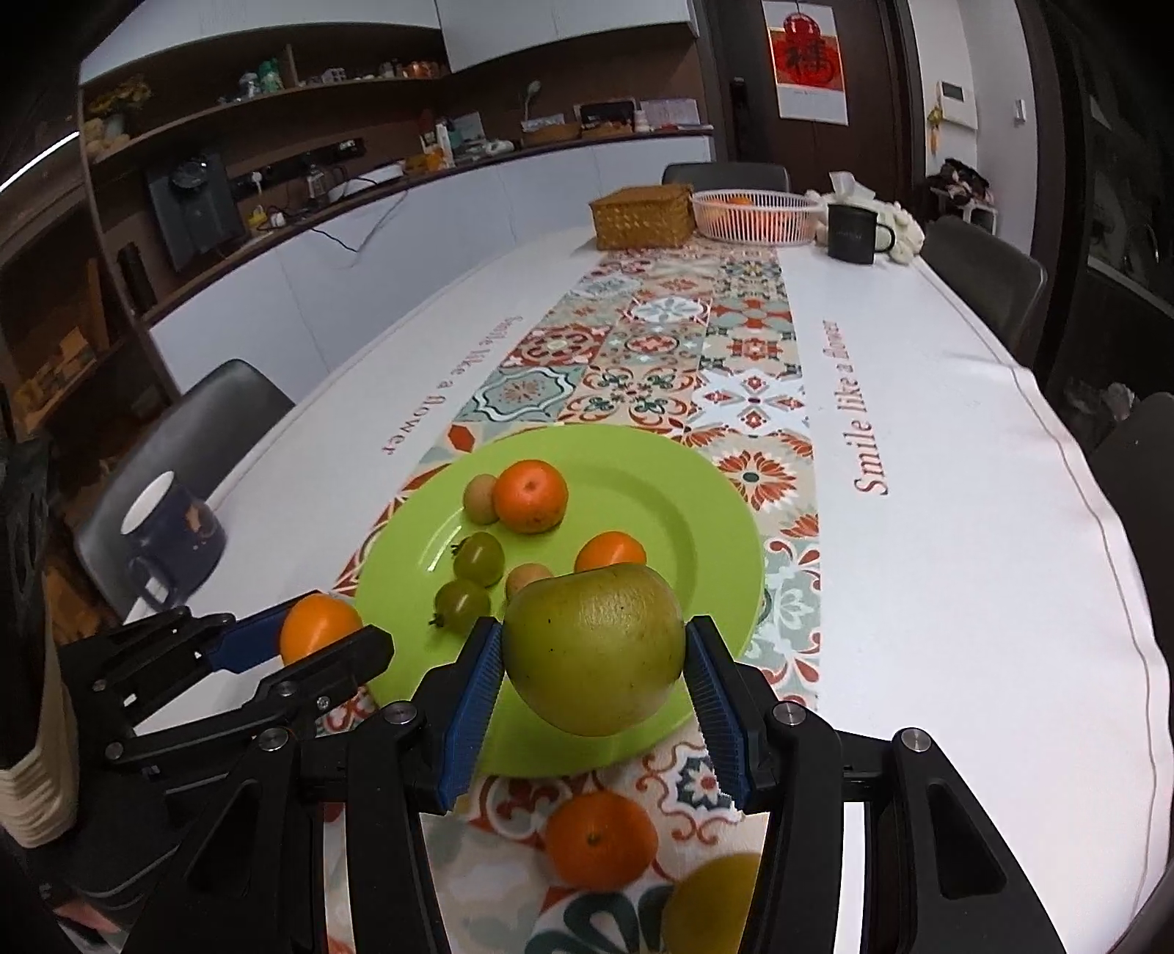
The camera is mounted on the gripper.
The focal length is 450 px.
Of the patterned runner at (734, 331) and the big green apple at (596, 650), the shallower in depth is the big green apple.
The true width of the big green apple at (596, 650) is 0.045 metres.
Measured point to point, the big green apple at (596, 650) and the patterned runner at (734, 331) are 0.411 metres apart.
